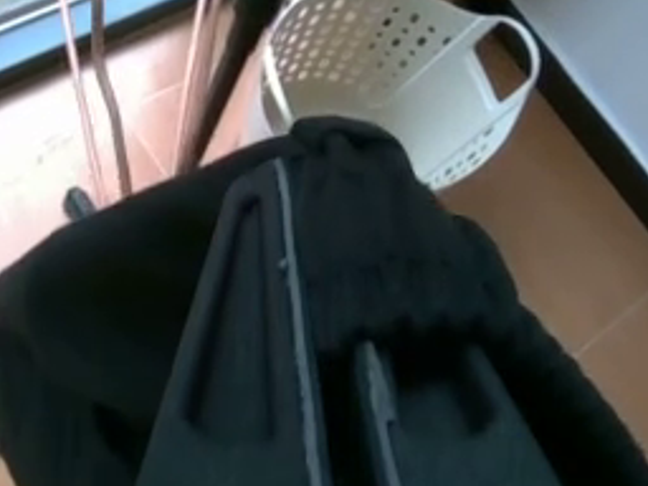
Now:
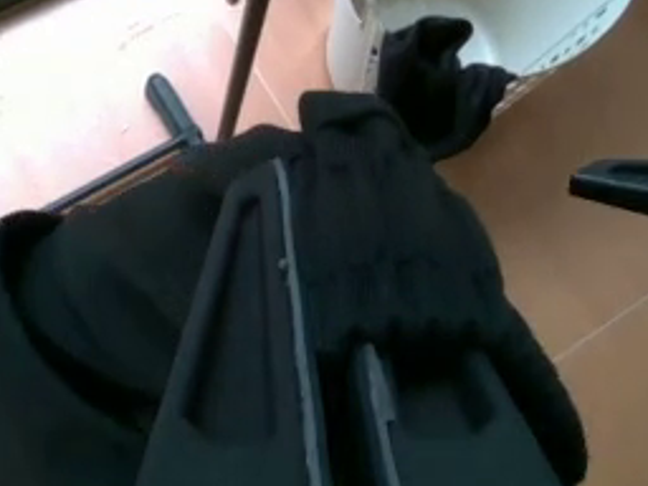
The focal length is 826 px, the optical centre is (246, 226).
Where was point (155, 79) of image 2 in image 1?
[74, 193]
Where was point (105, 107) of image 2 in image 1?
[25, 221]
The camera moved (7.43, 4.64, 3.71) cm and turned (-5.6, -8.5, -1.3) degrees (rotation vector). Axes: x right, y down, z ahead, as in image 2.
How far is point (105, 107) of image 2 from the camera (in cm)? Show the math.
Same point in image 1: (25, 221)
Lens distortion: small
Without the rotation = (25, 221) rotated by (5.6, 8.5, 1.3) degrees = (152, 138)
Shift in x = 152 - 105 = 47 px
Pixels from centre = 152 - 246 = -94 px
Depth = (focal length * move right - pixels from centre * move ahead) / shift = (826 * 7.43 - (-94) * 3.71) / 47 = (6137.18 - (-348.74)) / 47 = 6485.92 / 47 = 138.0 cm
